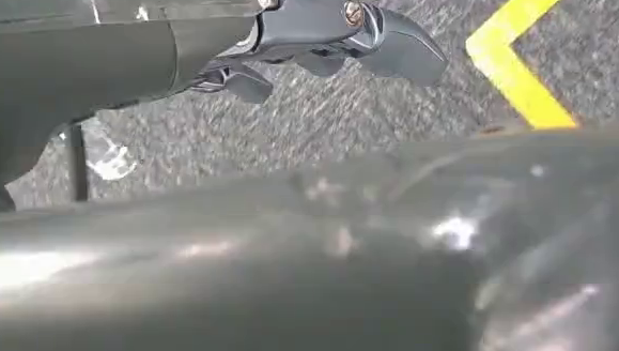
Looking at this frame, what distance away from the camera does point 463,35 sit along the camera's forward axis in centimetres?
44.4

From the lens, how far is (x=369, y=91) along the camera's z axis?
470 mm

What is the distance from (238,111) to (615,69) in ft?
1.226

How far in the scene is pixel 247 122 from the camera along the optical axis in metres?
0.507

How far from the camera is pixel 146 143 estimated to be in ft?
1.780

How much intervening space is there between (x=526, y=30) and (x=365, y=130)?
0.180 m

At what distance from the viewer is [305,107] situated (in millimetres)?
489

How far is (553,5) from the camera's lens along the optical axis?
42.0 centimetres

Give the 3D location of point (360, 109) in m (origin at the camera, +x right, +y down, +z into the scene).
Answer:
(0.053, -0.068, 0.473)

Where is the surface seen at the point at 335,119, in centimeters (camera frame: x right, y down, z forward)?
(2.7, -5.9, 48.1)

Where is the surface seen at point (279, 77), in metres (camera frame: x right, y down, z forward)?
(-0.032, -0.105, 0.496)

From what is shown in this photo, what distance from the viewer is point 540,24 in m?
0.424

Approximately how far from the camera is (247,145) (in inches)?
20.01

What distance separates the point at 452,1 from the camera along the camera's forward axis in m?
0.446
